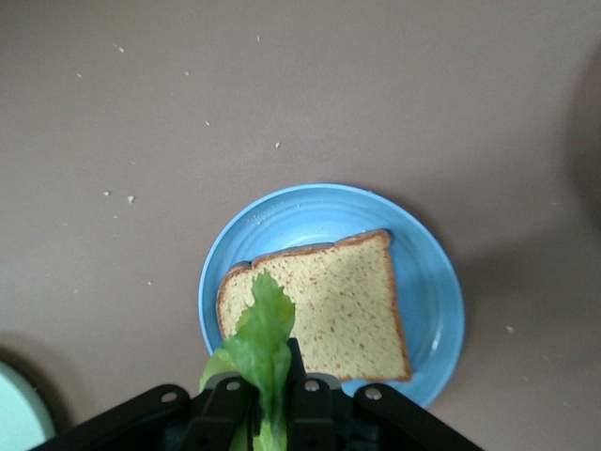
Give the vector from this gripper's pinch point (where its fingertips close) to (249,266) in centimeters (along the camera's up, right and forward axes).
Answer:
(2.8, -3.2, 13.0)

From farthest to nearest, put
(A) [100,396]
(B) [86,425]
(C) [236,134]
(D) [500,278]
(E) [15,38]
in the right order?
(A) [100,396] → (E) [15,38] → (C) [236,134] → (D) [500,278] → (B) [86,425]

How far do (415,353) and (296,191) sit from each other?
155 mm

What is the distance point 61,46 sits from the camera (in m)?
0.325

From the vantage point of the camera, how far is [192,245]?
0.327 metres

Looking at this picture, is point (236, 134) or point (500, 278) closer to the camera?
point (500, 278)

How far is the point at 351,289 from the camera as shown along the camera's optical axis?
0.883ft

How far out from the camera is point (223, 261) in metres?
0.307

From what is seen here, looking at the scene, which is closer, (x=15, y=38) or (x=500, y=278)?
(x=500, y=278)

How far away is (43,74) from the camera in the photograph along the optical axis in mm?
333

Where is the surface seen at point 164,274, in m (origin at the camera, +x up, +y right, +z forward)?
(-0.045, -0.129, 0.338)

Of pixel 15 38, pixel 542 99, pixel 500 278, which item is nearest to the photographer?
pixel 542 99

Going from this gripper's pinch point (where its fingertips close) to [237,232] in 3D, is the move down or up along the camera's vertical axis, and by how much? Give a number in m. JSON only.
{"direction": "up", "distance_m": 0.055}

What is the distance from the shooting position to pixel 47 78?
1.093ft

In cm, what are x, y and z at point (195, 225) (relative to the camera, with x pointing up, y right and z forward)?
(0.1, -9.5, 32.4)

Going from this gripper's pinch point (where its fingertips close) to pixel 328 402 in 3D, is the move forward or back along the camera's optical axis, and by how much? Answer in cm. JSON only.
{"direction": "back", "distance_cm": 5.6}

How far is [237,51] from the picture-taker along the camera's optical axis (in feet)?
0.957

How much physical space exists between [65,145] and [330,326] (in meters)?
0.295

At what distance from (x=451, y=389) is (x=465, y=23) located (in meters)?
0.279

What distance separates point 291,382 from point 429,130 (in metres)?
0.215

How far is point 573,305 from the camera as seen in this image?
10.41 inches

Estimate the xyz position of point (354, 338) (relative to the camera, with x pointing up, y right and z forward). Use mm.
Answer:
(-83, 38, 270)

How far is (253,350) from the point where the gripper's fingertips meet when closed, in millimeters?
38

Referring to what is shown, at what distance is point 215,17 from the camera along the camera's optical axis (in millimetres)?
292

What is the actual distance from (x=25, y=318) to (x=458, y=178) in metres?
0.444

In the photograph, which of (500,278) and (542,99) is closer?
(542,99)

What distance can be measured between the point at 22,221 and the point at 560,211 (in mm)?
479
